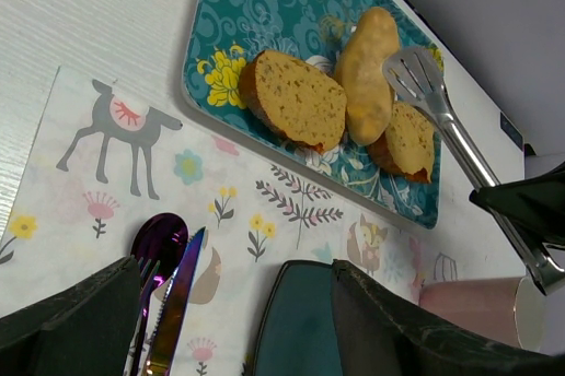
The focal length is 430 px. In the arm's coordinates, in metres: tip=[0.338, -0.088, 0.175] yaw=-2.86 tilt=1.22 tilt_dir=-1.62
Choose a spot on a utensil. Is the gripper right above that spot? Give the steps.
Utensil: at (163, 344)
Where the gripper would land: (72, 287)
Gap right in the image ≈ 0.064 m
Gap up in the image ≈ -0.036 m
Image right, in the arm's axes = (cos(yaw), sin(yaw)) = (cos(-2.86), sin(-2.86)) = (-0.961, -0.278)
Image up, in the arm's axes = (-sin(yaw), cos(yaw)) = (0.278, -0.961)
Move = gap right · image right + gap up · image up = 0.064 · (-0.961, -0.278) + (-0.036) · (0.278, -0.961) = (-0.072, 0.017) m
Target = tip + move = (0.338, -0.088) + (-0.072, 0.017) = (0.266, -0.071) m
Distance to move = √((-0.072)² + 0.017²) = 0.074 m
Lined up (within 0.02 m)? 0.074 ≥ 0.02, so no
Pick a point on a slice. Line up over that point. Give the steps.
Slice: at (299, 102)
Where the gripper would land: (72, 287)
Gap right in the image ≈ 0.170 m
Gap up in the image ≈ 0.169 m
Image right, in the arm's axes = (cos(yaw), sin(yaw)) = (cos(-2.86), sin(-2.86)) = (-0.961, -0.278)
Image up, in the arm's axes = (-sin(yaw), cos(yaw)) = (0.278, -0.961)
Move = gap right · image right + gap up · image up = 0.170 · (-0.961, -0.278) + 0.169 · (0.278, -0.961) = (-0.116, -0.210) m
Target = tip + move = (0.338, -0.088) + (-0.116, -0.210) = (0.222, -0.298) m
Distance to move = √((-0.116)² + (-0.210)²) = 0.240 m
Already lined up (within 0.02 m)? 0.240 ≥ 0.02, so no
